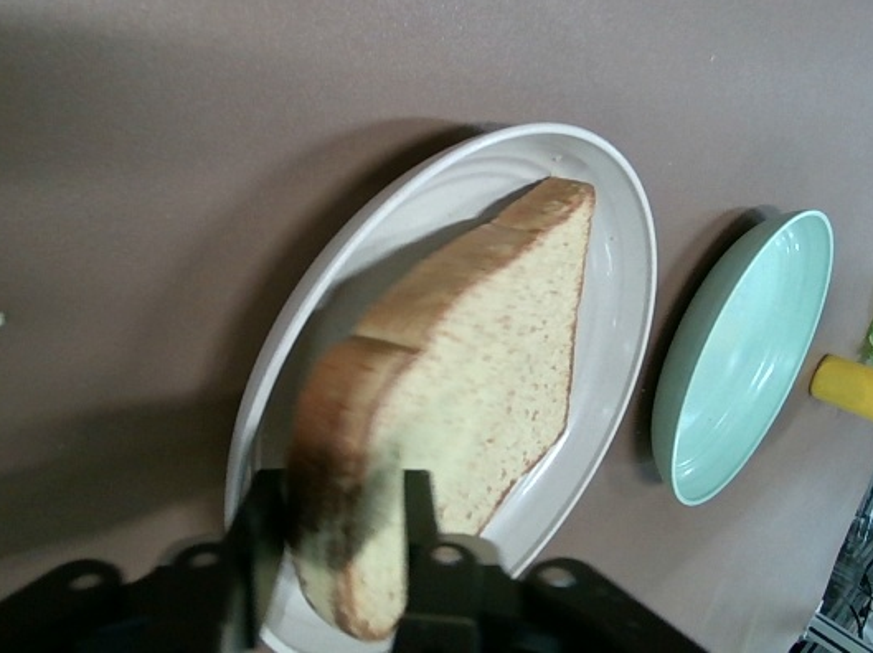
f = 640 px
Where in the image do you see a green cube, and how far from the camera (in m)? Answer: green cube not found
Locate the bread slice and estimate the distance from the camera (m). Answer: <486, 358>, 0.19m
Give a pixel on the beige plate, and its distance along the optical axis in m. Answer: <626, 309>, 0.28m
